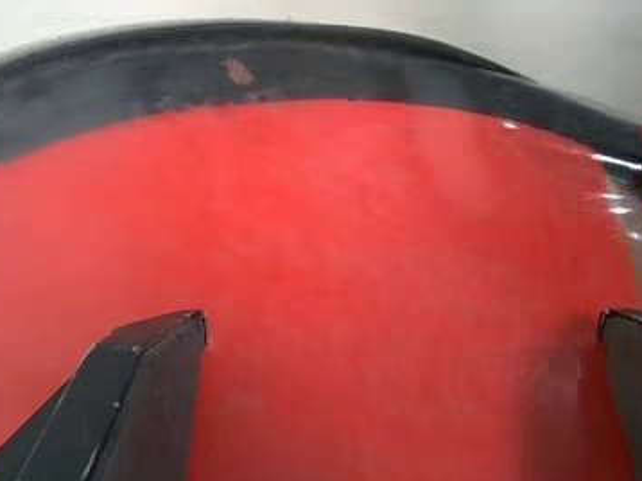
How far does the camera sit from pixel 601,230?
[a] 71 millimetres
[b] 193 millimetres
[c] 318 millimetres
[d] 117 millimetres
d
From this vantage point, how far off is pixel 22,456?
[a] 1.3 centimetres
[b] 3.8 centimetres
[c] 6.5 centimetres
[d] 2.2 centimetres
c
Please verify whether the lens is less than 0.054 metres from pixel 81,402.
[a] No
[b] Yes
a
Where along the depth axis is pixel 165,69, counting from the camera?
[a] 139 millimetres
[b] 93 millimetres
a
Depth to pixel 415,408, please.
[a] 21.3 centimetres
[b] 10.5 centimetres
b
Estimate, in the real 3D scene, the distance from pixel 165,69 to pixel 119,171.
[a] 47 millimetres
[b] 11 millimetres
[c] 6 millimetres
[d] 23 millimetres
d
